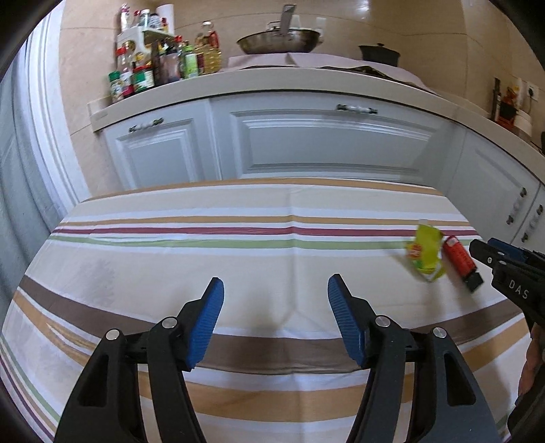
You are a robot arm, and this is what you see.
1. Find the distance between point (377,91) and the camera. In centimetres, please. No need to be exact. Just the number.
42
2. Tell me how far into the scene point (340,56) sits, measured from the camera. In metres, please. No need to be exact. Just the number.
0.74
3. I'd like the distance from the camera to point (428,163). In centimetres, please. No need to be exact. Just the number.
57
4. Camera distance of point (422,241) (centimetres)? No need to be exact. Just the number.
17
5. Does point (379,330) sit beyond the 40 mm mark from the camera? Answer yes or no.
Yes.
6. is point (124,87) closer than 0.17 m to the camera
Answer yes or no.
No.
